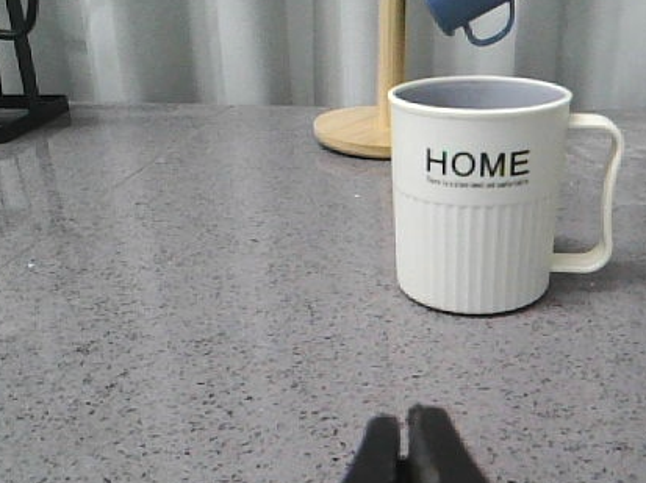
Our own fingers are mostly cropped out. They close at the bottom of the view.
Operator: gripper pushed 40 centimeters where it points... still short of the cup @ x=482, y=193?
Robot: No.
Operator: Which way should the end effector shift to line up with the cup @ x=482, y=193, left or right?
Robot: Right.
